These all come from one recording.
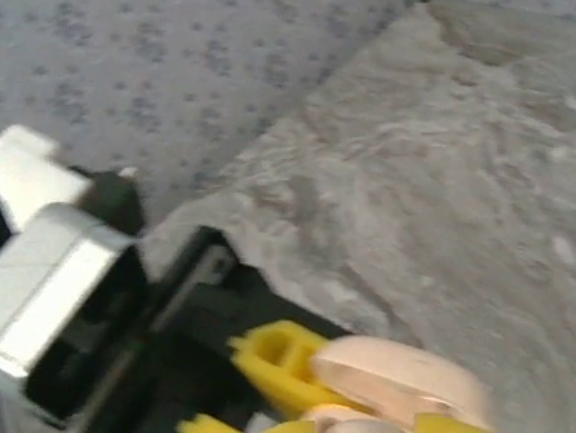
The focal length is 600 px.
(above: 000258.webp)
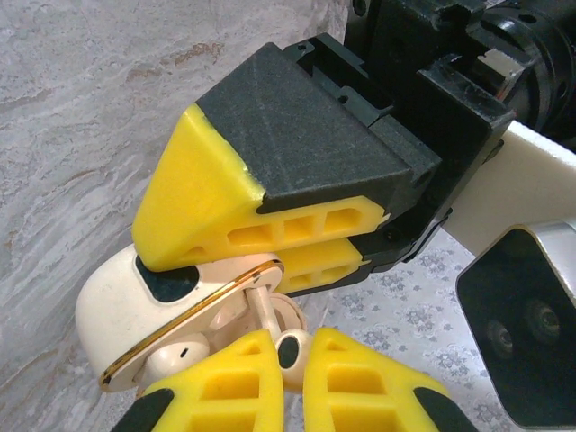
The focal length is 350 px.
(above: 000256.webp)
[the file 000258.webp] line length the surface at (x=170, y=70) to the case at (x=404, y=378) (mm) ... 669
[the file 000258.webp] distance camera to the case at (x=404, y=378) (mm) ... 149
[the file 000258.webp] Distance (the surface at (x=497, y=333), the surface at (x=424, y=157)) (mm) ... 228
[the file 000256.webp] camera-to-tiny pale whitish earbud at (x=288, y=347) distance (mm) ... 84
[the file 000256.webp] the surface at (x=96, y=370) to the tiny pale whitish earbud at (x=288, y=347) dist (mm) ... 45
